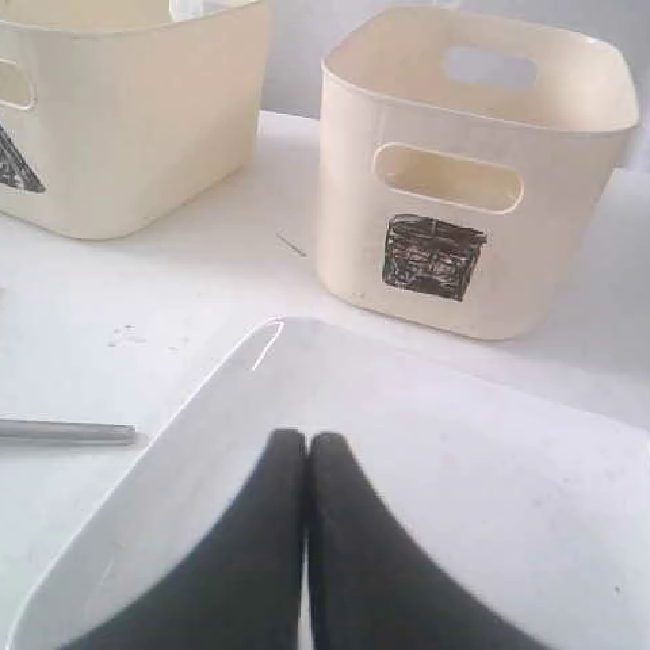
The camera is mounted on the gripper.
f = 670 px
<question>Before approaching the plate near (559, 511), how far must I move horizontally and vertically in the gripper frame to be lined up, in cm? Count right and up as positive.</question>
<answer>[12.2, -13.5]</answer>
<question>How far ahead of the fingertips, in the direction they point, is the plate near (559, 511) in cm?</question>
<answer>16.1</answer>
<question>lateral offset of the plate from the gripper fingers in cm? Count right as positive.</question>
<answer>12.2</answer>
